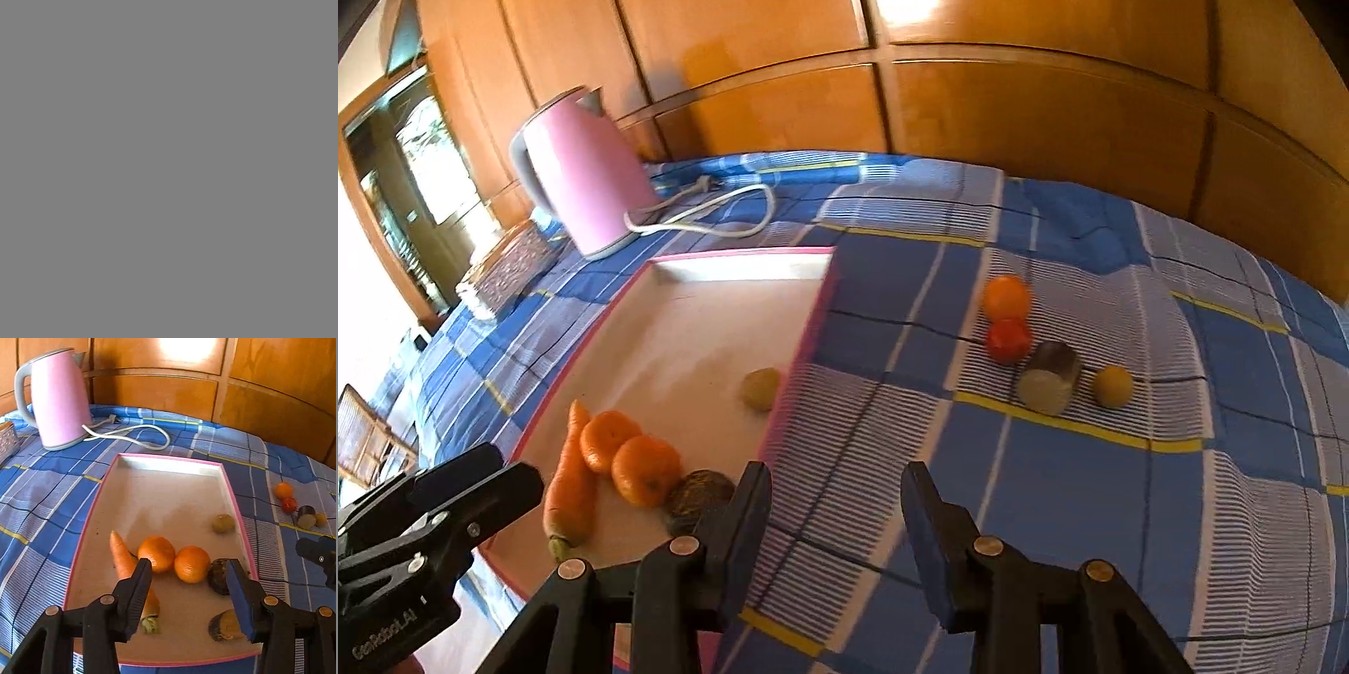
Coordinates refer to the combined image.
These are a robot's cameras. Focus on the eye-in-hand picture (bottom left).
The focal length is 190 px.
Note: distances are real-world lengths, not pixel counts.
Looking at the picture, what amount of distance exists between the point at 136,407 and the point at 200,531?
1.416 ft

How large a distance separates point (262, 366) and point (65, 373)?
46.3 centimetres

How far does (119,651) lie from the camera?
0.14m

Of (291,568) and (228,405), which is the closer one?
(291,568)

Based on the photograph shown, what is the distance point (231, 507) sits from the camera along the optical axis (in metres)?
0.26

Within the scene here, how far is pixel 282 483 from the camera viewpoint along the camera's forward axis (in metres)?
0.31

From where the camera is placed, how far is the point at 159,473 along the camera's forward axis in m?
0.33

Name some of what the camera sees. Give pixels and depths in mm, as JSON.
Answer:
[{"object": "carrot", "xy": [122, 560], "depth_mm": 188}, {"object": "small yellowish-green fruit", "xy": [223, 523], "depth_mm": 242}, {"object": "pink kettle", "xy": [60, 400], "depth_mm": 329}, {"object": "shallow pink-rimmed tray", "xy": [158, 494], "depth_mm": 295}, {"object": "blue plaid cloth", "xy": [33, 501], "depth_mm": 273}]

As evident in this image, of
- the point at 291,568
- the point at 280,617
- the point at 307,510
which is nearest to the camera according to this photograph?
the point at 280,617

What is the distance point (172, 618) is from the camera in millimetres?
168

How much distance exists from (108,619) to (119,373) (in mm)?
579

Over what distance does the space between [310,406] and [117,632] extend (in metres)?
0.61

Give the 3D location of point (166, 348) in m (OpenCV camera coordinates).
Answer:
(-0.016, -0.408, 0.372)

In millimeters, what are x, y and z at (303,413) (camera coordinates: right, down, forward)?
(370, -267, 391)

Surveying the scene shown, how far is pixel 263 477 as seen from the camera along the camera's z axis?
36.4 cm

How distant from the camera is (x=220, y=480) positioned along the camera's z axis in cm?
31.7

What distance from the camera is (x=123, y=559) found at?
0.19 m

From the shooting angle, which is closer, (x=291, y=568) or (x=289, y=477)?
(x=291, y=568)
